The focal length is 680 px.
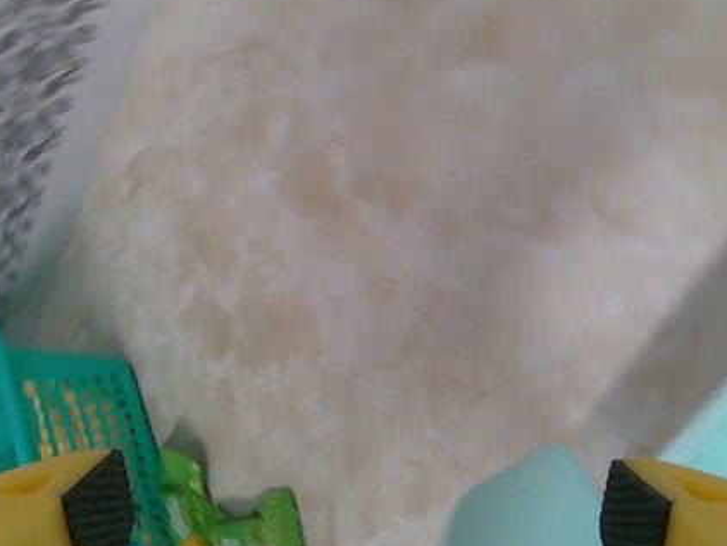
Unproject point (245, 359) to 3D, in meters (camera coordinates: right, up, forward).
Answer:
(-0.074, -0.054, 0.427)

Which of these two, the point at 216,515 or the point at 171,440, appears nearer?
the point at 216,515

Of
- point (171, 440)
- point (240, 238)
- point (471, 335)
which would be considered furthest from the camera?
point (171, 440)

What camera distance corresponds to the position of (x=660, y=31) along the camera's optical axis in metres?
0.240

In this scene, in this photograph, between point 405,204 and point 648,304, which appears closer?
point 648,304

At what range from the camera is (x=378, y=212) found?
13.41 inches

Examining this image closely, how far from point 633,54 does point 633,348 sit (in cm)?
11.0

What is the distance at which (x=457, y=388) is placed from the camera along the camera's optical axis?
0.317 metres

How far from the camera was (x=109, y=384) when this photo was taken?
50.2 centimetres

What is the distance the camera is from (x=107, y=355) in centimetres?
55.4

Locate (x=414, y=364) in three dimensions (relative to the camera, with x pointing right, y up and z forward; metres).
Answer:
(0.025, -0.044, 0.334)

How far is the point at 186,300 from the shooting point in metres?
0.468

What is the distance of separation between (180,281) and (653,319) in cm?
32.1

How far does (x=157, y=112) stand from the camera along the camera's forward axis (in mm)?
474

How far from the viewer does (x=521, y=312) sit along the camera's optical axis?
291mm

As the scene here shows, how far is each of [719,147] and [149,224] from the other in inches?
15.14

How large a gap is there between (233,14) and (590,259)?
266 mm

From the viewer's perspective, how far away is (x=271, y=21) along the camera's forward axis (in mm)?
383

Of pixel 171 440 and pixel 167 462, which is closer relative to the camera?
pixel 167 462

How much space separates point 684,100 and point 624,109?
2.2cm

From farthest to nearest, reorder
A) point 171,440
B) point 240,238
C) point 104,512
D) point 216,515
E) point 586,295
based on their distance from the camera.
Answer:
point 171,440 → point 216,515 → point 240,238 → point 586,295 → point 104,512

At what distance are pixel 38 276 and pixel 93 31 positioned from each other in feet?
0.804

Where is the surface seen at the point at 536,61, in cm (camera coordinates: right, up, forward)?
(7.1, 8.7, 27.4)
